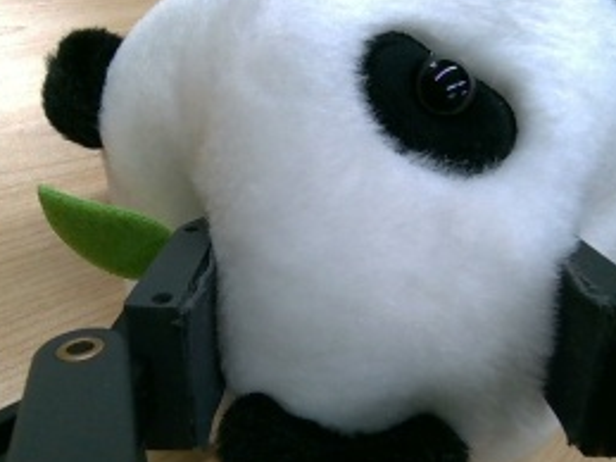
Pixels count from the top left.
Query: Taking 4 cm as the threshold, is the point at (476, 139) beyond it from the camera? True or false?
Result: true
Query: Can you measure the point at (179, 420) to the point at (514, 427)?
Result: approx. 5 cm
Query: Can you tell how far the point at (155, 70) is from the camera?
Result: approx. 10 cm
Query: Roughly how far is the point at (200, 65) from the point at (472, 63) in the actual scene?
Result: approx. 5 cm
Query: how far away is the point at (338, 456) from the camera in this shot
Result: approx. 7 cm
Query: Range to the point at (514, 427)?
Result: approx. 8 cm
